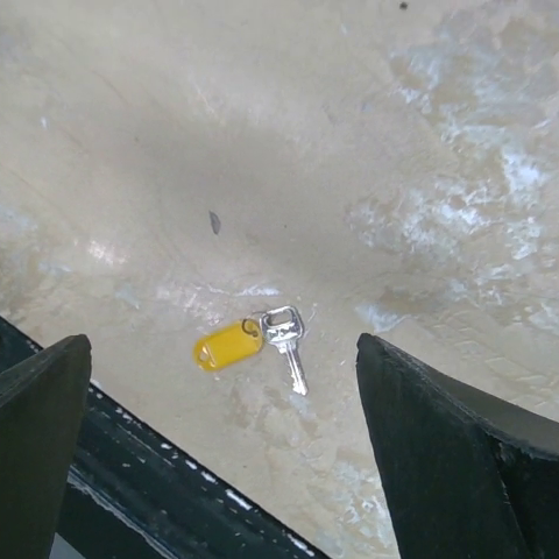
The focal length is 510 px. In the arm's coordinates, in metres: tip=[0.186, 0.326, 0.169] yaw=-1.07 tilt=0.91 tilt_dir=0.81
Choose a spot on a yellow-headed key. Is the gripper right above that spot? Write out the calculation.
Yellow-headed key: at (231, 344)
Spot straight below the gripper: (321, 341)
Offset right in the picture ~ -0.055 m
Offset up in the picture ~ -0.003 m
Picture right, in the arm's axes = (cos(yaw), sin(yaw)) = (cos(-1.07), sin(-1.07)) = (0.480, -0.877)
Picture up, in the arm's axes = (-sin(yaw), cos(yaw)) = (0.877, 0.480)
Move = offset right * picture right + offset up * picture up = -0.055 * (0.480, -0.877) + (-0.003) * (0.877, 0.480) = (-0.029, 0.047) m
Goal = tip + move = (0.186, 0.326) + (-0.029, 0.047) = (0.157, 0.373) m
Length of the move = sqrt((-0.029)**2 + 0.047**2) = 0.055 m
Lined up (within 0.02 m)? 0.055 >= 0.02, so no
